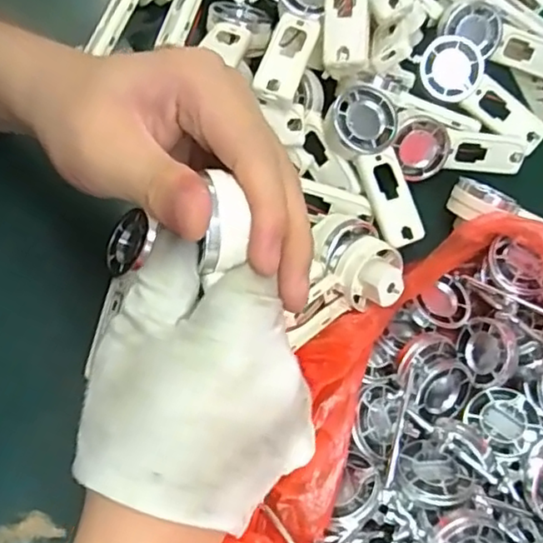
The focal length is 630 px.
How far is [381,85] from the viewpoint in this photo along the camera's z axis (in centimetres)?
37.6

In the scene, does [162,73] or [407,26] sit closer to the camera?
[162,73]

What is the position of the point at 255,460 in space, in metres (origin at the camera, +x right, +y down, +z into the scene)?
(-0.006, 0.070, 0.234)

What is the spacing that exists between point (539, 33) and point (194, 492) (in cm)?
37.9

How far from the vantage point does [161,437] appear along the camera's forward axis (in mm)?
216

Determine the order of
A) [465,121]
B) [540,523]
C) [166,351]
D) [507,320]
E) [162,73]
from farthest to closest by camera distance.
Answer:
[465,121]
[507,320]
[540,523]
[162,73]
[166,351]

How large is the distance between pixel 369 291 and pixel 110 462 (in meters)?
0.17

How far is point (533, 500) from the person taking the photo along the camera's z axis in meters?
0.30

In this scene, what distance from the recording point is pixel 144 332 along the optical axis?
231 mm

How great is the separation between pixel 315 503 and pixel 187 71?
19.6cm

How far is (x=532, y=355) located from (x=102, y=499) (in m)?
0.23

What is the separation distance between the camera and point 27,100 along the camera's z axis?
0.27 m

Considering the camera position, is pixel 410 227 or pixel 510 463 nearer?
pixel 510 463

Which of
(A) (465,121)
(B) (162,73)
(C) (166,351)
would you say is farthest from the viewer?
(A) (465,121)

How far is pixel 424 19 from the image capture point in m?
0.42

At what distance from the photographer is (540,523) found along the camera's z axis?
0.981 feet

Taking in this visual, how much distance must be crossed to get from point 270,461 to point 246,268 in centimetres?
7.5

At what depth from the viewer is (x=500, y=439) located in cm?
32.1

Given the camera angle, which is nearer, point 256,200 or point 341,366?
point 256,200

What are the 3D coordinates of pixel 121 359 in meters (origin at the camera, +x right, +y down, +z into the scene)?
(-0.054, 0.032, 0.232)

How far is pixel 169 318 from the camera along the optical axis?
23.8 cm

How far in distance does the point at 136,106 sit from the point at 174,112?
1.4cm

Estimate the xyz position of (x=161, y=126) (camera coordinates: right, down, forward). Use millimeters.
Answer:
(-42, -56, 249)
